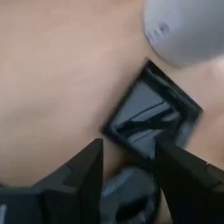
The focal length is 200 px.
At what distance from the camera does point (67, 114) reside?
0.441ft

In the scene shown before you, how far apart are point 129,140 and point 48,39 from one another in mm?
86

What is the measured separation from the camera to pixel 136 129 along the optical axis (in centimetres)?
14.2

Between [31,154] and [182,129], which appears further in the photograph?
[182,129]

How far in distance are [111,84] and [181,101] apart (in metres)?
0.06

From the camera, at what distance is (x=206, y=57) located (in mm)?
143

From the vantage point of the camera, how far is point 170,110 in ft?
0.50

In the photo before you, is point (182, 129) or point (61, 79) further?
point (182, 129)

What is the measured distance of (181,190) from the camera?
0.245 feet

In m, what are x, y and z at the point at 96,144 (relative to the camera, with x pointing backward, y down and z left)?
(-0.097, 0.015, 0.007)

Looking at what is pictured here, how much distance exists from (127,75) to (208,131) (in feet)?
0.30

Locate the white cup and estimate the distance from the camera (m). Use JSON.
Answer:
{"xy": [204, 31], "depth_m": 0.118}

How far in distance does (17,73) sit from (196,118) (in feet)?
0.44

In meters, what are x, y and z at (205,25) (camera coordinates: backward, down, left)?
(-0.115, -0.050, -0.053)

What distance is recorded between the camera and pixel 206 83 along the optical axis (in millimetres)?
182

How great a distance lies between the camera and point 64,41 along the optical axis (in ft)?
0.45

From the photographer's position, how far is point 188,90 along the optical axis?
174 mm

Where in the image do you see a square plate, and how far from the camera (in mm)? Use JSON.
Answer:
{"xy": [154, 118], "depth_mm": 147}

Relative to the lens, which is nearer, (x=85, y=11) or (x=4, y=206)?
(x=4, y=206)
